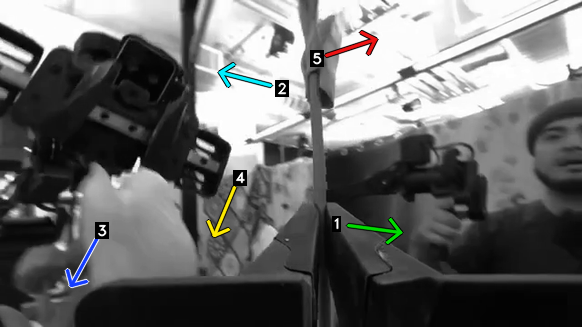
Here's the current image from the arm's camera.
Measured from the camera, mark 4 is 11.8 ft away.
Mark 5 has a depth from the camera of 8.8 ft.
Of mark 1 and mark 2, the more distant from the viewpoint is mark 2.
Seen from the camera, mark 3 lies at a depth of 0.9 ft.
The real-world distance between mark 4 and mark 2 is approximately 6.3 ft.
